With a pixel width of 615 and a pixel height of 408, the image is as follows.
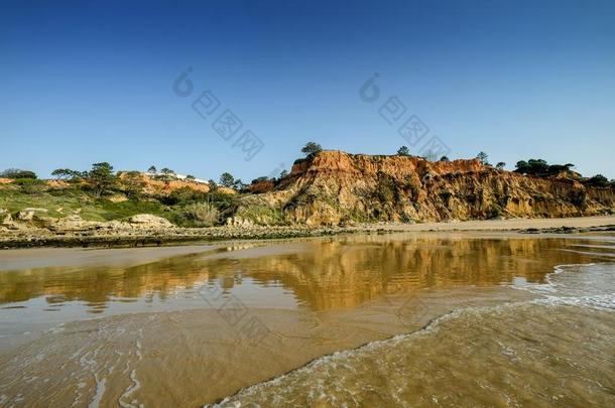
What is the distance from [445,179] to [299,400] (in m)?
72.6

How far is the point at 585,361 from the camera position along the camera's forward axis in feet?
15.7

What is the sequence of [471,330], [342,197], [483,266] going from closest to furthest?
[471,330]
[483,266]
[342,197]

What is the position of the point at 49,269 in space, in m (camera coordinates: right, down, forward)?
(-11.22, 2.86, 14.93)

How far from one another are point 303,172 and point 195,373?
6657cm

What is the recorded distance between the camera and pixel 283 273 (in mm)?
12914

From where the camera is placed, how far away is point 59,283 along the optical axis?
37.7 feet

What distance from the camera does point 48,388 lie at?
14.3ft

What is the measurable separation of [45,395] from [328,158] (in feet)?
220

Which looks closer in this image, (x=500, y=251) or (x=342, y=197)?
(x=500, y=251)

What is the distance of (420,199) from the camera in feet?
217

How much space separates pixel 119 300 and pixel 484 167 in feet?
260

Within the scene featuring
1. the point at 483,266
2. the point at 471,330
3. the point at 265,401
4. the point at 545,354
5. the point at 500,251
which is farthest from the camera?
the point at 500,251

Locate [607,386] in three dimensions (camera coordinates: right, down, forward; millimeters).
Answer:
(3580, 2178, 4090)

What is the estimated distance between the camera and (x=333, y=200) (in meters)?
62.4

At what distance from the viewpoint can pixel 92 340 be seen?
6113 millimetres

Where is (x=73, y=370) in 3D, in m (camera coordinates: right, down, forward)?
(-3.32, 2.36, 4.86)

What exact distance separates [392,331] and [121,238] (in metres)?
33.6

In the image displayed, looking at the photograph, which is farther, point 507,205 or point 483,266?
point 507,205

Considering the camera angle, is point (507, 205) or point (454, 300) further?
point (507, 205)

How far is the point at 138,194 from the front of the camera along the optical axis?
6831cm

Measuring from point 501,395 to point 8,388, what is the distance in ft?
19.8

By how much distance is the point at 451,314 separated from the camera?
7117 millimetres
